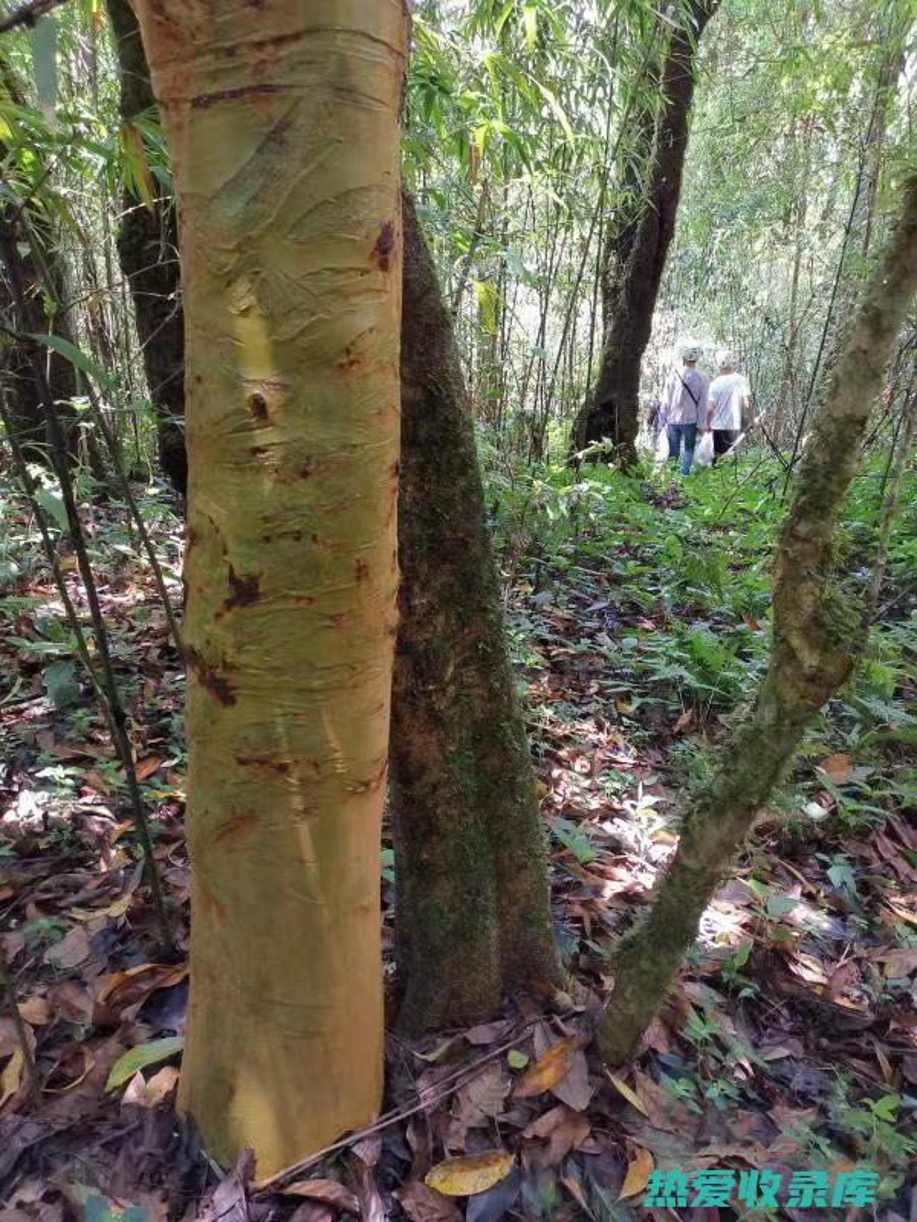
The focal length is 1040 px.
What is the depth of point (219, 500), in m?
1.494
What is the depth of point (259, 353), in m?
1.422
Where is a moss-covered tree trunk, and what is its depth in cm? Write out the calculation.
Pixel: (453, 706)
Edges: (410, 205), (477, 1018)
Size in the image = √((477 − 410)² + (1018 − 205)²) = 816 px
Real size ≈ 161.9 cm
Depth = focal length × real size ÷ size in the image = 1040 × 161.9 ÷ 816 = 206.3 cm
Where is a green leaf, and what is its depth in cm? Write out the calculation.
Pixel: (45, 64)
Edges: (43, 17), (49, 122)
Size in the image = √((49 − 43)² + (122 − 17)²) = 105 px
Real size ≈ 13.7 cm
Depth = focal length × real size ÷ size in the image = 1040 × 13.7 ÷ 105 = 135.7 cm
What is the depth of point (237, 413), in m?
1.442
